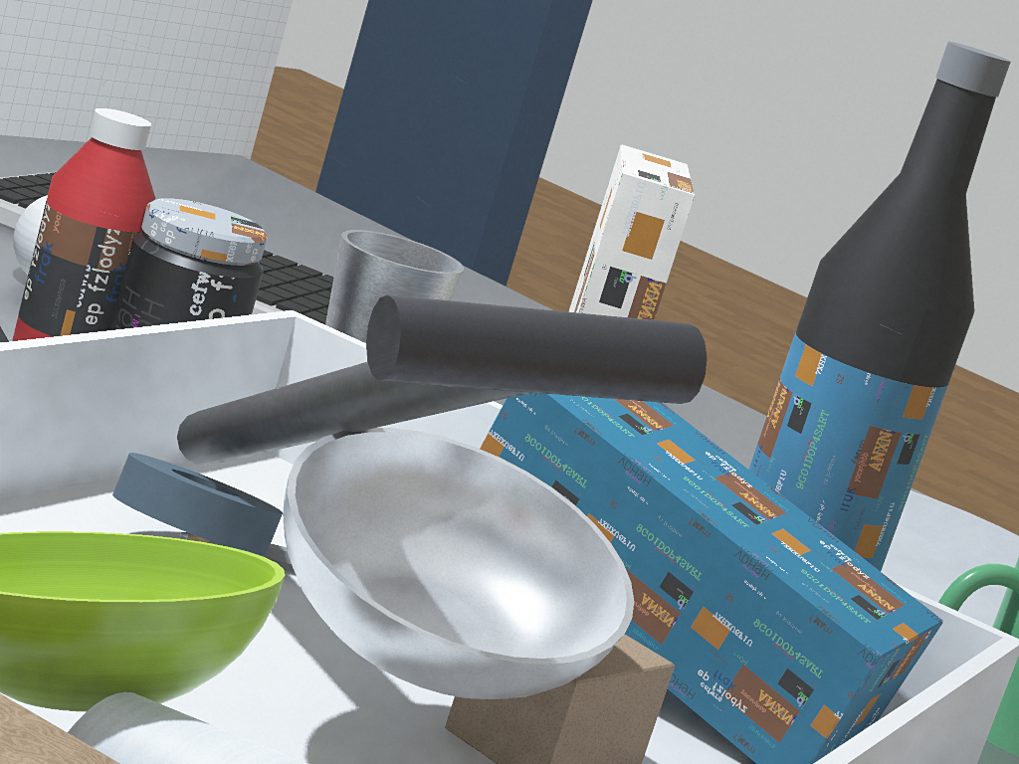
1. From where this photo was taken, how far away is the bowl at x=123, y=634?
The bowl at x=123, y=634 appears at a camera distance of 66.2 cm.
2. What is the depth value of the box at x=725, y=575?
From the lens, the box at x=725, y=575 is about 91.7 cm away.
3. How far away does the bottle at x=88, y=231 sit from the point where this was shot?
The bottle at x=88, y=231 lies at roughly 115.3 cm from the camera.
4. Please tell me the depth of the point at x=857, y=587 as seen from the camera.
The camera is separated from the point at x=857, y=587 by 93.0 cm.
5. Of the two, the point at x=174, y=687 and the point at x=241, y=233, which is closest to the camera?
Comparing the point at x=174, y=687 and the point at x=241, y=233, the smaller distance from the camera belongs to the point at x=174, y=687.
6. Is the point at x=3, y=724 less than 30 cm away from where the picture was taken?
No.
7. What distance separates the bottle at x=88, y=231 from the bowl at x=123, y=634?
The real-world distance between the bottle at x=88, y=231 and the bowl at x=123, y=634 is approximately 52.5 cm.
